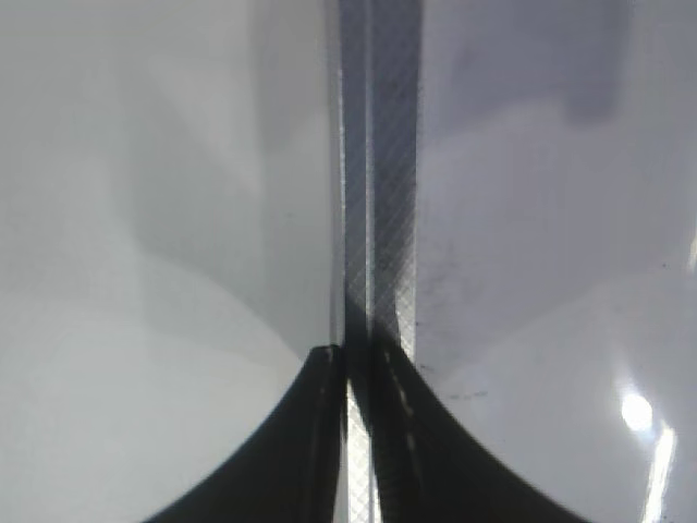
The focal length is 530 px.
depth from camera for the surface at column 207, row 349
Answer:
Approximately 12.9 centimetres.
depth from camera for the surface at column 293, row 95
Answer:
Approximately 11.5 centimetres.
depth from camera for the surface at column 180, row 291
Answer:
Approximately 12.4 centimetres.
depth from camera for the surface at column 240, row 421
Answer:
Approximately 13.6 centimetres.
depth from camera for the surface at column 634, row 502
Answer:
Approximately 15.0 centimetres.
